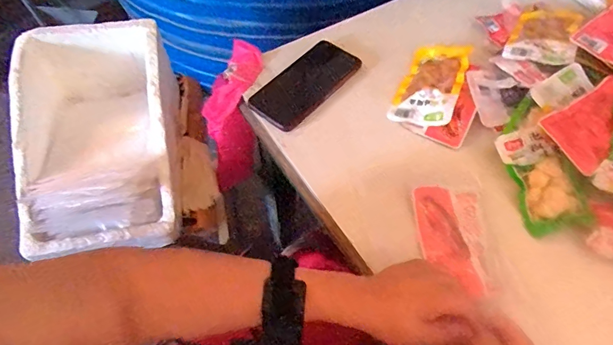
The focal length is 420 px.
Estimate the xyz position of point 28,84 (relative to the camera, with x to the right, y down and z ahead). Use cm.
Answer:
(-42.5, -13.5, 63.4)

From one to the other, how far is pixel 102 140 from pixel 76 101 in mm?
97

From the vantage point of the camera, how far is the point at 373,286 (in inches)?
14.46

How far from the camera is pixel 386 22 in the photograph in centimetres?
65.7

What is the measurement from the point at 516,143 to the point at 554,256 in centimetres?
13.3

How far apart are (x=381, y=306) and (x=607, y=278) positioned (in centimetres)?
25.0

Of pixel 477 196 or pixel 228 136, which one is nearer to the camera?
pixel 477 196

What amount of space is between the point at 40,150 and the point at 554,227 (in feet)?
2.361

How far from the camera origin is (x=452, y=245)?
43.2 cm

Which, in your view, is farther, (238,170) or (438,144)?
(238,170)

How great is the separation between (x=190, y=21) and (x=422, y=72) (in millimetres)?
641

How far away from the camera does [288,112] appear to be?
1.807ft

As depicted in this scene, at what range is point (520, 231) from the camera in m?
0.456

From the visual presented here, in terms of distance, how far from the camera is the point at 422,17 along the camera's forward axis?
0.678 metres

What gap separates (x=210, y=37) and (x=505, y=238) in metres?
0.847

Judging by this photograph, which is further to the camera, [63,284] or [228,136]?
[228,136]

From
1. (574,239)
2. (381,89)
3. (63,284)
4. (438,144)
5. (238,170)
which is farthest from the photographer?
(238,170)

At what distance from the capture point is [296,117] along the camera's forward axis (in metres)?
0.547

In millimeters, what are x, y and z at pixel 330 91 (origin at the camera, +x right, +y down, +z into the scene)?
(33, -111, 570)

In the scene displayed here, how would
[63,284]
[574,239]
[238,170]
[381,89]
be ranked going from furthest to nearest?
[238,170]
[381,89]
[574,239]
[63,284]

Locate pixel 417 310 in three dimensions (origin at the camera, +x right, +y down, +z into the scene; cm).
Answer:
(9.6, 11.8, 35.6)

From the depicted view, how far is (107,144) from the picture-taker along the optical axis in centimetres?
65.1

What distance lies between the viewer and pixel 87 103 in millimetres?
707
